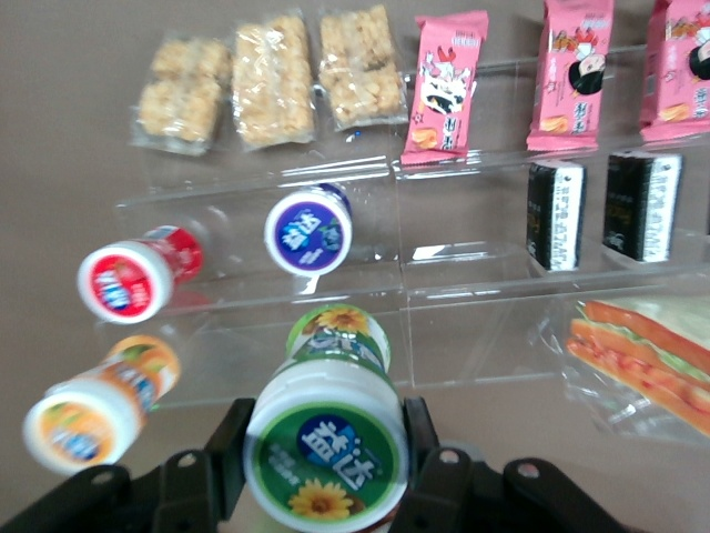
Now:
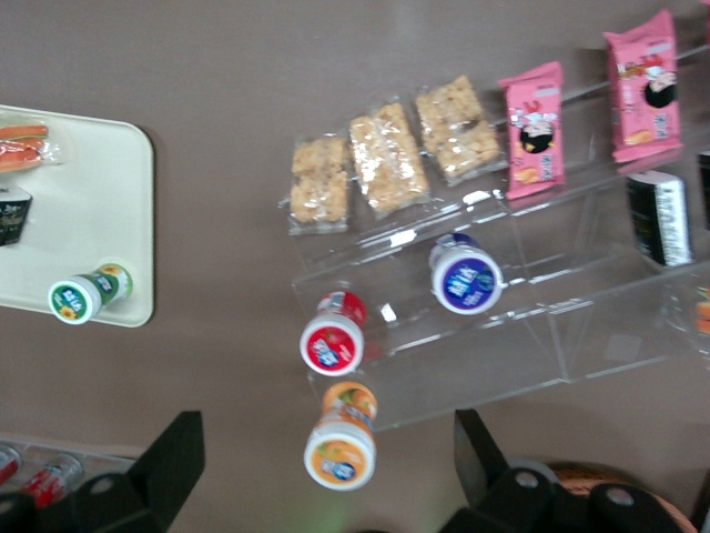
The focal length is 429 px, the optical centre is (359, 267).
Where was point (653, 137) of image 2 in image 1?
[571, 128]
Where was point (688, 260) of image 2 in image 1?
[572, 267]
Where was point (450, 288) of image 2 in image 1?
[286, 237]
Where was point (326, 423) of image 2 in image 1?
[79, 379]
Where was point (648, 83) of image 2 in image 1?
[577, 63]
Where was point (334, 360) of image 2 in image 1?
[124, 302]
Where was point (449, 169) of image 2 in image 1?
[340, 109]
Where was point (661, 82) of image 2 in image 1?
[590, 65]
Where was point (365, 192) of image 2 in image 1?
[237, 116]
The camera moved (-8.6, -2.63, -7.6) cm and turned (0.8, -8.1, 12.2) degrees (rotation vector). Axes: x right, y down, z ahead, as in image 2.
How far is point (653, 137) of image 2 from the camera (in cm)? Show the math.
Match in image 1: (571, 128)
Lens distortion: small
Without the rotation = (571, 128) rotated by (-0.8, 8.1, -12.2) degrees = (613, 72)
Parallax in y = 72 - 137 = -65 px
Pixels from centre = 72 - 267 = -195 px
Depth = (focal length · move down - pixels from centre · move ahead) / parallax = (429 · (-2.63) - (-195) · (-7.6)) / (-65) = (-1128.27 - 1482) / (-65) = -2610.27 / (-65) = 40.2 cm
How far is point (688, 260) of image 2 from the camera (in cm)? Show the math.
Match in image 1: (572, 267)
Lens distortion: small
Without the rotation = (572, 267) rotated by (-0.8, 8.1, -12.2) degrees = (648, 218)
Parallax in y = 218 - 260 = -42 px
Pixels from centre = 218 - 267 = -49 px
Depth = (focal length · move down - pixels from centre · move ahead) / parallax = (429 · (-2.63) - (-49) · (-7.6)) / (-42) = (-1128.27 - 372.4) / (-42) = -1500.67 / (-42) = 35.7 cm
